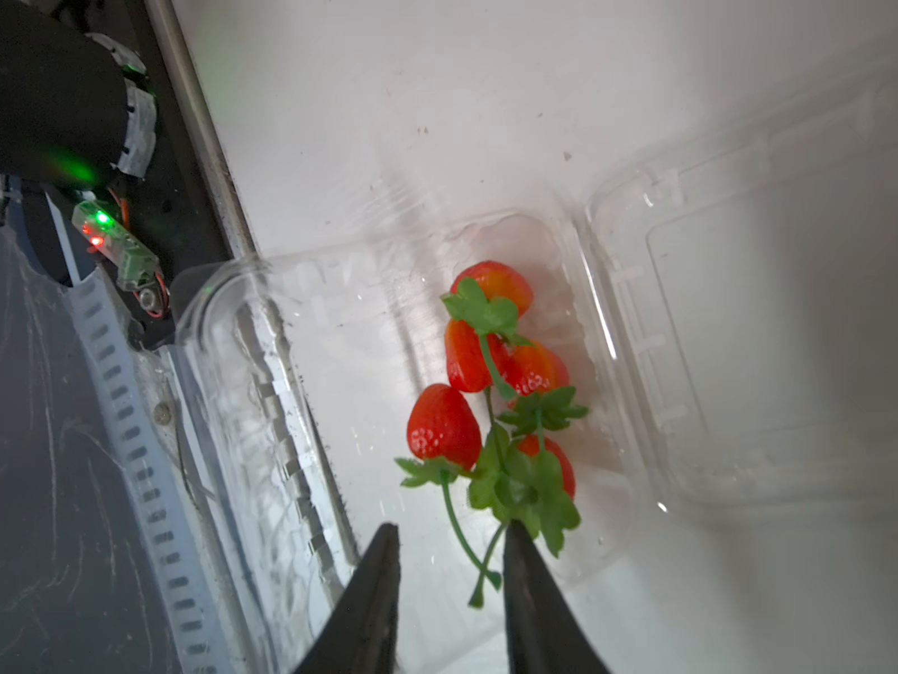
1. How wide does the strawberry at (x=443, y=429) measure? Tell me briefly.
Looks like 2.3 cm.
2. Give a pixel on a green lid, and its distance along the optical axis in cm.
This image doesn't seem to have a green lid in it.
